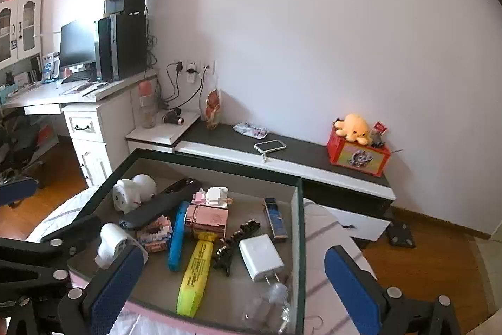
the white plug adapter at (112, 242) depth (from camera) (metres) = 0.21
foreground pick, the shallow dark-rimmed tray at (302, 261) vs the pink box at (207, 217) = shallow dark-rimmed tray
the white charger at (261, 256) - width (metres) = 0.04
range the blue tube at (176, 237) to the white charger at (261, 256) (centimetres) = 10
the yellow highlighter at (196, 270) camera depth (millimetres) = 233
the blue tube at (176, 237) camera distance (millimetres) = 254
